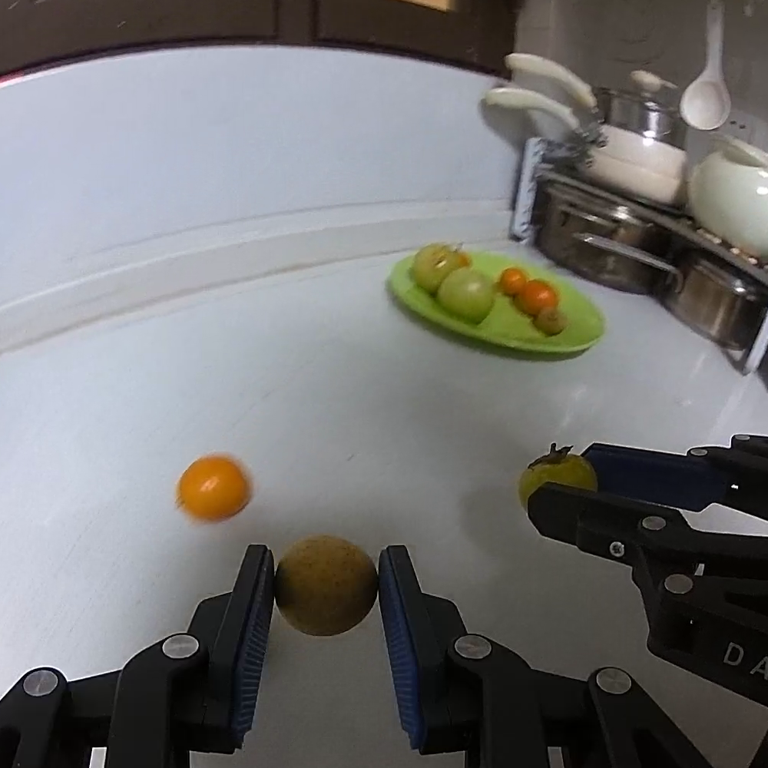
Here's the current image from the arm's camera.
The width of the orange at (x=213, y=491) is 3.6 centimetres.
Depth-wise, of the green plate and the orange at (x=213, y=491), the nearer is the orange.
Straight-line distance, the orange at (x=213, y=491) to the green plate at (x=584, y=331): 36.9 centimetres.
